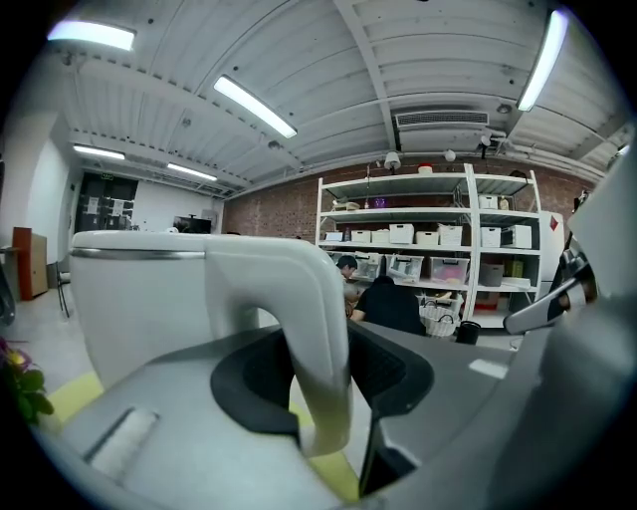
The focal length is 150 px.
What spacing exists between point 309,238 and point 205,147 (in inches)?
111.91

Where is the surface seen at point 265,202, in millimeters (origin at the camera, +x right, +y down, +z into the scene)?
(-1407, -1277, 3598)

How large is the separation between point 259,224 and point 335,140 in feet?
8.593

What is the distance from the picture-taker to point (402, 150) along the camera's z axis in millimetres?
1902

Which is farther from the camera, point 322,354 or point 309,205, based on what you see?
point 309,205

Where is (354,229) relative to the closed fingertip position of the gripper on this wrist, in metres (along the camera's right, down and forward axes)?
(0.552, -0.431, 2.283)

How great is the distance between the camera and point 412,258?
4.842 feet

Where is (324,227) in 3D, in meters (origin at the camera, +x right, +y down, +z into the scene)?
(0.081, -0.450, 2.657)

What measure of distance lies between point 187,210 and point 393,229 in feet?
17.663

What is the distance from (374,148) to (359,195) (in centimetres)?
105.2

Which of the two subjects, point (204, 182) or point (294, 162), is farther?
point (204, 182)

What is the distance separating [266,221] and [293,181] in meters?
1.159

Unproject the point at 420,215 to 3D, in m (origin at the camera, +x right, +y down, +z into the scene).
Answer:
(1.210, -0.449, 1.596)

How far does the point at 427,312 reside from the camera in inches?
46.67

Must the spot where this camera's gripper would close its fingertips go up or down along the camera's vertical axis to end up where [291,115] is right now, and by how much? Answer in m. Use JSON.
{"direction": "up", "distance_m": 2.048}

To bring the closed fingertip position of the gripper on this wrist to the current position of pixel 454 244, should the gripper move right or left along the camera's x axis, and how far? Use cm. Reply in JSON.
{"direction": "right", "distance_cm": 142.3}

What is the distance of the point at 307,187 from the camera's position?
296.1cm

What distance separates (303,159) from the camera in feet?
9.602

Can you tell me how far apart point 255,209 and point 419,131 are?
389.0 cm

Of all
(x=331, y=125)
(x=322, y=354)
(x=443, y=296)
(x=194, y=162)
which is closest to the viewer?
(x=322, y=354)

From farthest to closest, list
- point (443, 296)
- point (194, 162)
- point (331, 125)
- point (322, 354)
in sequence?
1. point (194, 162)
2. point (331, 125)
3. point (443, 296)
4. point (322, 354)

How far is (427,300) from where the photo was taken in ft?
4.417

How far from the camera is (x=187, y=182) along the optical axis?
10.680ft

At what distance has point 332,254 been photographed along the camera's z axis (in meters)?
1.826

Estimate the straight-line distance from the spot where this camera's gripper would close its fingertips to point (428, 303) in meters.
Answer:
1.688

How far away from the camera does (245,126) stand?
5.896ft
